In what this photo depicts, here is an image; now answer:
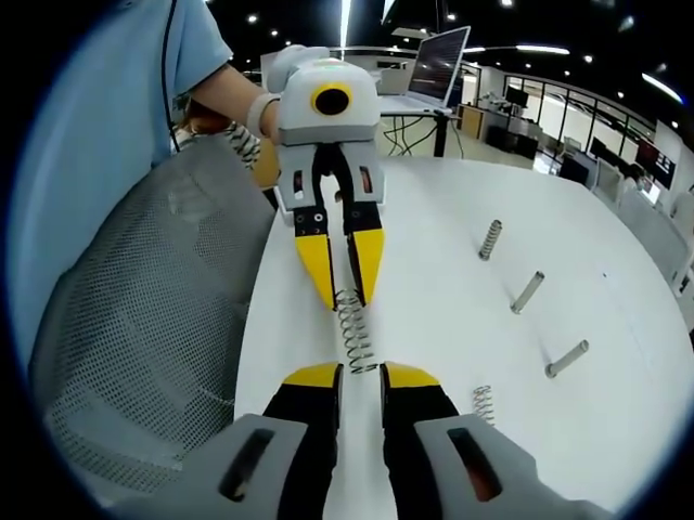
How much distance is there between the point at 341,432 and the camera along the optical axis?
14.3cm

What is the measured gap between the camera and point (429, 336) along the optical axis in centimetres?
20.3

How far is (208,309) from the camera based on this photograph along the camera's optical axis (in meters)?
0.202

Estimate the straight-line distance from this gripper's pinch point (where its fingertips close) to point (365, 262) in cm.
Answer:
6.6

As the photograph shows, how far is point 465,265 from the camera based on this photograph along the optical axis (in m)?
0.268

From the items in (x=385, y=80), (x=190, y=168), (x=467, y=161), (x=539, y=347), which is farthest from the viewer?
(x=385, y=80)

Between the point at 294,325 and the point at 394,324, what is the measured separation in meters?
0.097

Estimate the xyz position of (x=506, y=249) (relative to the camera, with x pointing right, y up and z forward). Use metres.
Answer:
(0.225, 0.024, 0.290)

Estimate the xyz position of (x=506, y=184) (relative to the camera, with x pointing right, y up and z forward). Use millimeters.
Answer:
(384, 206, 469)

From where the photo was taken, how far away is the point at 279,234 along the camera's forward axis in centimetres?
32.3

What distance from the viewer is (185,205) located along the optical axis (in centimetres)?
20.7

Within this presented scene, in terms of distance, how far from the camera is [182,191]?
0.204m

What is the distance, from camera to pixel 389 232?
318mm

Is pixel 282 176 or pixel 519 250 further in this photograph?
pixel 519 250

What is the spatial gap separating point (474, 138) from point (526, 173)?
4397mm

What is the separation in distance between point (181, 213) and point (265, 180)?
2.078 meters

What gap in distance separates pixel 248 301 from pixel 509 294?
0.318m

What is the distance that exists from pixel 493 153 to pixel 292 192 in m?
4.444

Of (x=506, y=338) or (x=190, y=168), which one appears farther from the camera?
(x=190, y=168)

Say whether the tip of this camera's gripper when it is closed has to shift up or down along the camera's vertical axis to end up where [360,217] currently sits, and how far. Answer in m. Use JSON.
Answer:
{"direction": "up", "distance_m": 0.094}

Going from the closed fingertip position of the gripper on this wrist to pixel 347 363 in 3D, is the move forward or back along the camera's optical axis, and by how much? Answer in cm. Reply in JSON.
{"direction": "forward", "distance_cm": 6.1}

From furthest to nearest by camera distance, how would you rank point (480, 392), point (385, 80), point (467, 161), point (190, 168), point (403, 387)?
point (385, 80) > point (467, 161) > point (190, 168) > point (480, 392) > point (403, 387)

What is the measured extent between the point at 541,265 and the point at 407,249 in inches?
8.51

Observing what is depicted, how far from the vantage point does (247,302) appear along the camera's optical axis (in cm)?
25.7

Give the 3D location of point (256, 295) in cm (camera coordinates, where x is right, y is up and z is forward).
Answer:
(-11.3, -3.4, 24.2)

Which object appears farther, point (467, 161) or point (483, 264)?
point (467, 161)

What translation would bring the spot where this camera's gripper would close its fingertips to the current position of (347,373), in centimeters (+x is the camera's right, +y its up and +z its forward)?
(-1.1, -3.0, 5.5)
